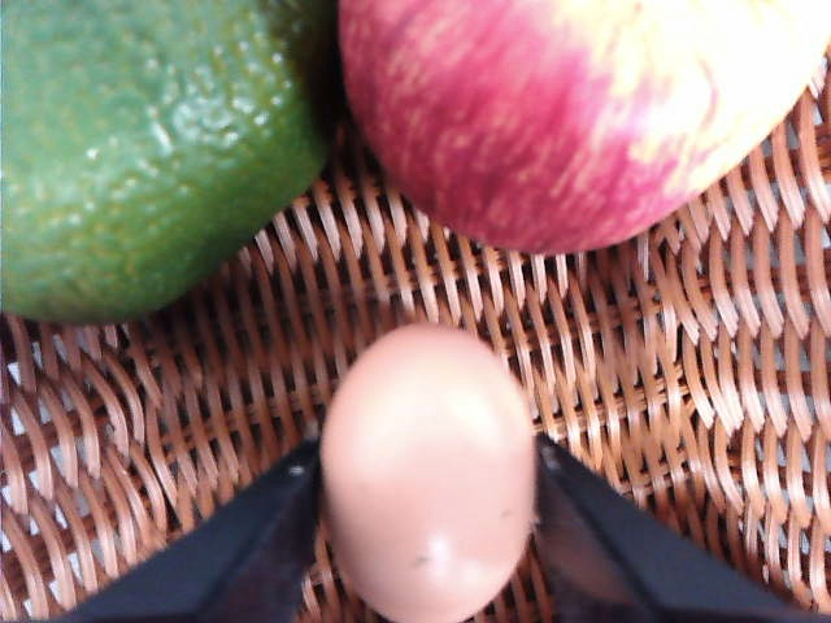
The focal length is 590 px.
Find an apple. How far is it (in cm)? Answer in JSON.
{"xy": [571, 109], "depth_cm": 6.8}
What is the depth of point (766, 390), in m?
0.12
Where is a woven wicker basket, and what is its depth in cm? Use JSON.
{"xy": [677, 390], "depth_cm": 14.0}
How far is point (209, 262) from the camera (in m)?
0.11
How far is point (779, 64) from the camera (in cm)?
7.3
